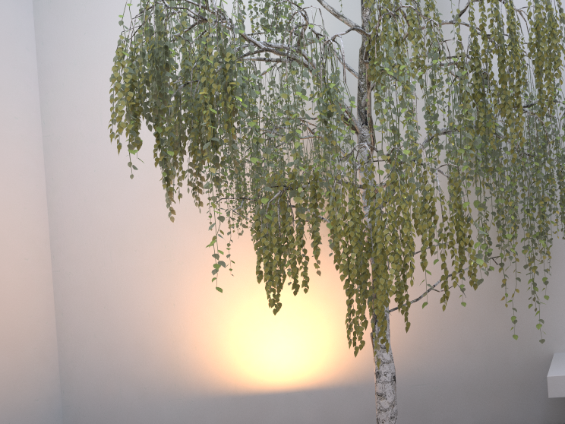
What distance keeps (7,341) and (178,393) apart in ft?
3.28

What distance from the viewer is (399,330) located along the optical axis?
3.75m

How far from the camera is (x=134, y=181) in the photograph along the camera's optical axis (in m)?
4.58

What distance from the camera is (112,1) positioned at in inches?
186

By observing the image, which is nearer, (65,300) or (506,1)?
(506,1)

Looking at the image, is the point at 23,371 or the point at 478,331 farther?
the point at 23,371

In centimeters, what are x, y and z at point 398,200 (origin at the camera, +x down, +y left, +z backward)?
(-4, -37, -218)

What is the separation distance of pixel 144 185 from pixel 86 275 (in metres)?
0.70

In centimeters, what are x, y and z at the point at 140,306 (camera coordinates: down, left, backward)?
(61, 86, -452)

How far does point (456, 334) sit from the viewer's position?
3.60 m

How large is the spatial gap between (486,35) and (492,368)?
1.94 m

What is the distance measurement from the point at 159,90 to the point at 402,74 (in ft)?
3.03

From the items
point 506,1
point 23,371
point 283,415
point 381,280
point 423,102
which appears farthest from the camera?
point 23,371

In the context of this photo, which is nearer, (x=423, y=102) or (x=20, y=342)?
(x=423, y=102)

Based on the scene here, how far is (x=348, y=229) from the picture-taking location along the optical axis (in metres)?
2.22

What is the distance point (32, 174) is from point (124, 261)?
802mm

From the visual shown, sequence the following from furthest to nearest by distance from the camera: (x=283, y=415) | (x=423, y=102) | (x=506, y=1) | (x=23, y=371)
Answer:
(x=23, y=371)
(x=283, y=415)
(x=423, y=102)
(x=506, y=1)

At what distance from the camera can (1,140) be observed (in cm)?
462

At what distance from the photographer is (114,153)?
466 cm

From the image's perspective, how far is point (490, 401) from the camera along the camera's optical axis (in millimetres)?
3477

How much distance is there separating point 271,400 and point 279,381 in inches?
5.1

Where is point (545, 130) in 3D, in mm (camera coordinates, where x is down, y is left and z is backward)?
(-379, -1119, -2690)

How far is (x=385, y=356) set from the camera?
3195mm
